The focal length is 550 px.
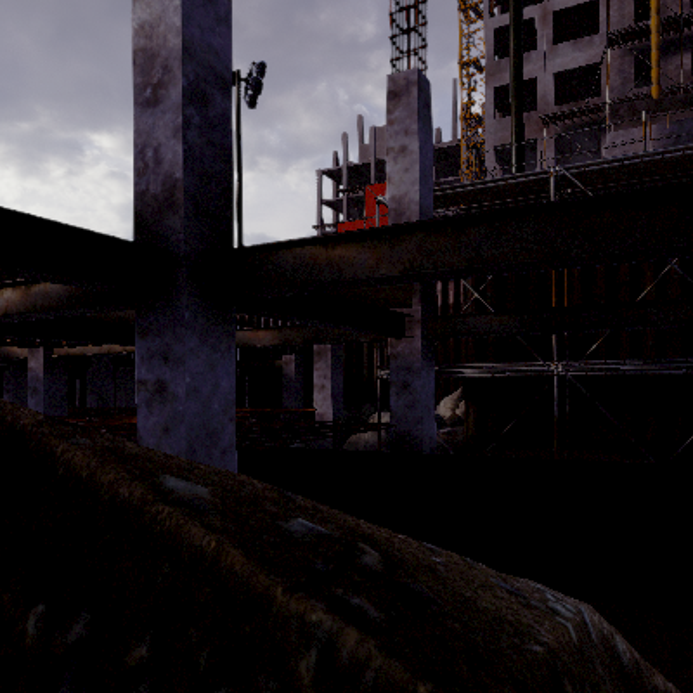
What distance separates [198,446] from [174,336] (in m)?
0.97

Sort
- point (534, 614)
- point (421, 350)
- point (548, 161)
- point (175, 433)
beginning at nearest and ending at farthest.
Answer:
1. point (534, 614)
2. point (175, 433)
3. point (421, 350)
4. point (548, 161)

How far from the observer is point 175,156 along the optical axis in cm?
510

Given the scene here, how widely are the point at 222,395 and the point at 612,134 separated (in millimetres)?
14341

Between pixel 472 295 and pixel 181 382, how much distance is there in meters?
9.68

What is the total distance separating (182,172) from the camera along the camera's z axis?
5051 mm

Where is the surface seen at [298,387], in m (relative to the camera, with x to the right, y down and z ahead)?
(-1.84, 1.75, 23.10)

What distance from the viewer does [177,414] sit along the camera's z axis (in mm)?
4946

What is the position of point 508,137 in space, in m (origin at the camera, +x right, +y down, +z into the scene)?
(11.09, -13.98, 37.42)

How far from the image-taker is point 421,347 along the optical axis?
923 centimetres

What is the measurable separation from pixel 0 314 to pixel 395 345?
17.8 ft

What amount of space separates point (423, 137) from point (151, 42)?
211 inches

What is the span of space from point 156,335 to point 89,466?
4266 millimetres

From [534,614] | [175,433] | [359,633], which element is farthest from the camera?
[175,433]

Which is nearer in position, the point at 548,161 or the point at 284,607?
the point at 284,607

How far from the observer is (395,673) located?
2.30 feet

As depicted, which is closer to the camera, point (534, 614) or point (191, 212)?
point (534, 614)

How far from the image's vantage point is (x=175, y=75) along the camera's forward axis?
5147mm

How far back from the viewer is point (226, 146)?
5.51 metres

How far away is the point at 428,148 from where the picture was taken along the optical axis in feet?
32.2

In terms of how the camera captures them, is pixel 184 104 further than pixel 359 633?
Yes

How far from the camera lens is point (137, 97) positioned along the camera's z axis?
539 centimetres

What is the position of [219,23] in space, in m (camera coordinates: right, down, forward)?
(-1.13, -2.96, 5.53)
